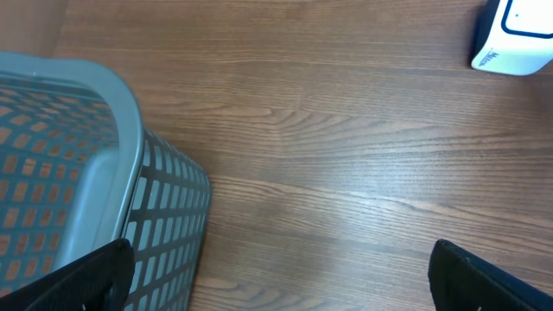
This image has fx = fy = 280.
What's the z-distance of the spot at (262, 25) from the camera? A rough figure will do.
51 cm
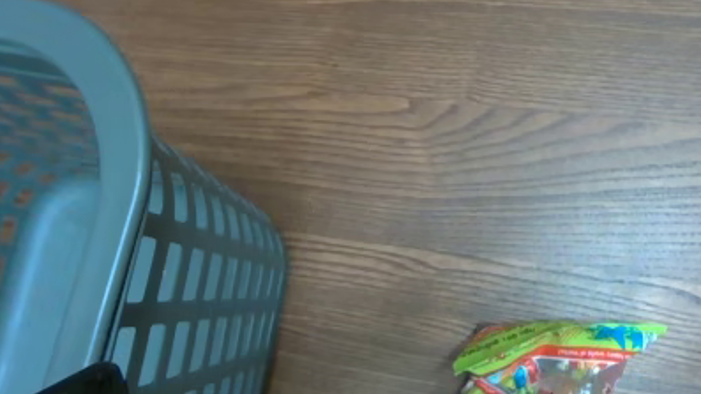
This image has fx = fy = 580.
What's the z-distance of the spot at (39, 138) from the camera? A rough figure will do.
43 cm
